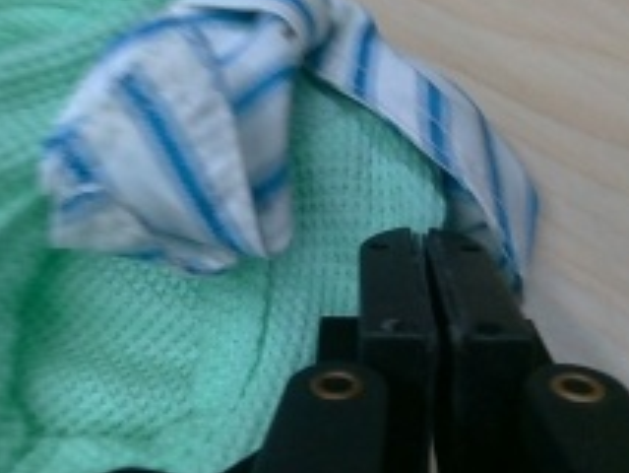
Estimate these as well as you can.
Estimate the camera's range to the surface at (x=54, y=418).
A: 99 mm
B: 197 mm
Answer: A: 99 mm
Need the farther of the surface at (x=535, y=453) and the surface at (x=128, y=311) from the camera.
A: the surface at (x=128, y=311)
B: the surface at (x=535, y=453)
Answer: A: the surface at (x=128, y=311)
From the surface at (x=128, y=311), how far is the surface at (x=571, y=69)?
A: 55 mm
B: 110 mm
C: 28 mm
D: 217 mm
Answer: B: 110 mm
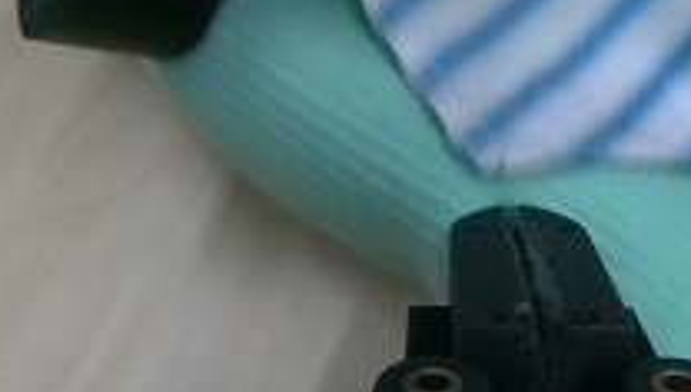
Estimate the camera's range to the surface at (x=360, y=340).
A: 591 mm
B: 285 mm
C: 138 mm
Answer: C: 138 mm
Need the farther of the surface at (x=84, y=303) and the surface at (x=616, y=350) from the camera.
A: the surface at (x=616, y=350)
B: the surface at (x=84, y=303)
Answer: B: the surface at (x=84, y=303)
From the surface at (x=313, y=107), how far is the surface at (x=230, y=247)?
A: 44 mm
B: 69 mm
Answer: A: 44 mm
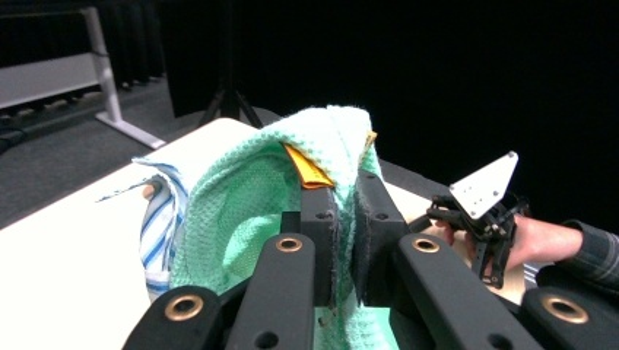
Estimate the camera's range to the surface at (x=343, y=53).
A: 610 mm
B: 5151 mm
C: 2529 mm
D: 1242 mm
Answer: D: 1242 mm
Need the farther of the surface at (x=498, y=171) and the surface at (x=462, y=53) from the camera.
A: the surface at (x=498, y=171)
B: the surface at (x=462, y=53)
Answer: B: the surface at (x=462, y=53)
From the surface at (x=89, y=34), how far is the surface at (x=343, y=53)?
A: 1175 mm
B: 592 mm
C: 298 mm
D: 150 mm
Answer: A: 1175 mm
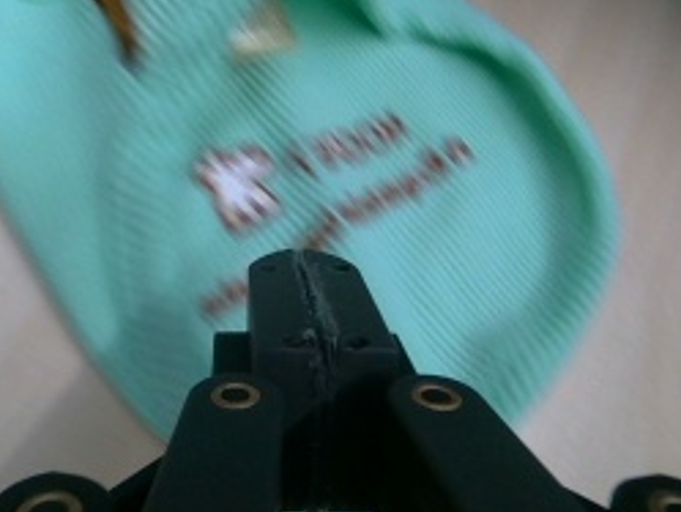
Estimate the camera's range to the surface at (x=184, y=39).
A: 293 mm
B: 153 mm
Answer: B: 153 mm
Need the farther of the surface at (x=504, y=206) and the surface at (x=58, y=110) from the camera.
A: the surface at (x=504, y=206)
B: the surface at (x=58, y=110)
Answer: A: the surface at (x=504, y=206)
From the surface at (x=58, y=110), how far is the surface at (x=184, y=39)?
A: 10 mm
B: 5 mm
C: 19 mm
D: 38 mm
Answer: D: 38 mm
